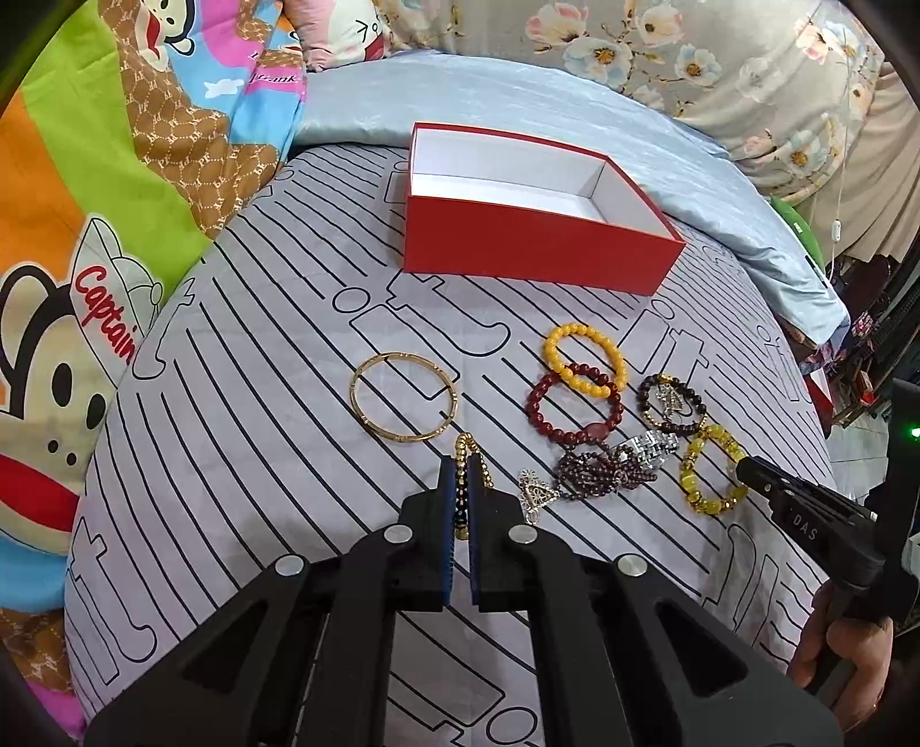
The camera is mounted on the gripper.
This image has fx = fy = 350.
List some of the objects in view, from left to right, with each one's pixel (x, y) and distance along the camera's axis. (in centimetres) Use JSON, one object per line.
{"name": "red open box", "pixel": [494, 239], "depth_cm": 23.2}
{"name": "yellow bead bracelet", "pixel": [553, 358], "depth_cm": 21.8}
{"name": "dark red bead bracelet", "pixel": [596, 432], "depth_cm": 19.9}
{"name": "black bead bracelet", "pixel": [671, 387], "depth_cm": 22.9}
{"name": "light blue blanket", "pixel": [688, 174], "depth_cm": 51.3}
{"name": "yellow bead bracelet", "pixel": [716, 432], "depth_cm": 21.7}

